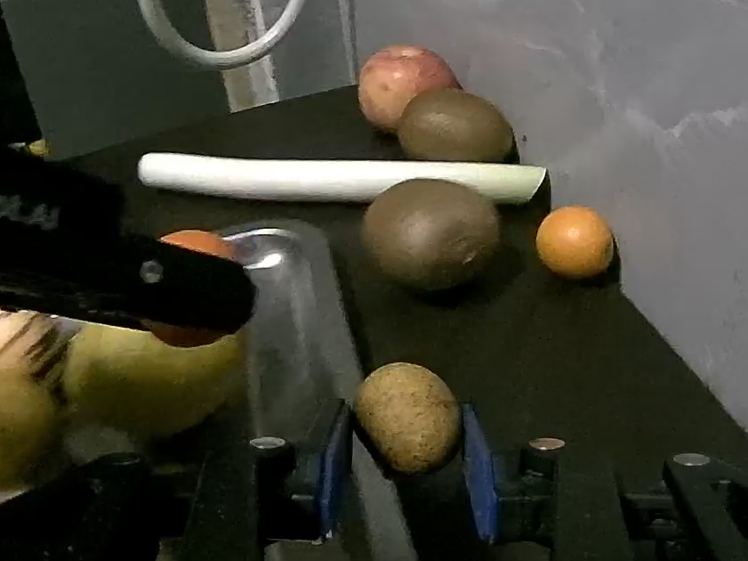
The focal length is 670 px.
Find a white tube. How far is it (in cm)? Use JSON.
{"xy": [253, 179], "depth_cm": 37.0}
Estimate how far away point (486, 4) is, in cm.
35.2
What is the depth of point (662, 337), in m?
0.266
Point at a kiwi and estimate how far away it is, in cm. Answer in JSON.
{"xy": [431, 235], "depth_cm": 27.8}
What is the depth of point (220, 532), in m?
0.071
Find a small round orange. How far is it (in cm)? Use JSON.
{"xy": [575, 239], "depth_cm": 28.0}
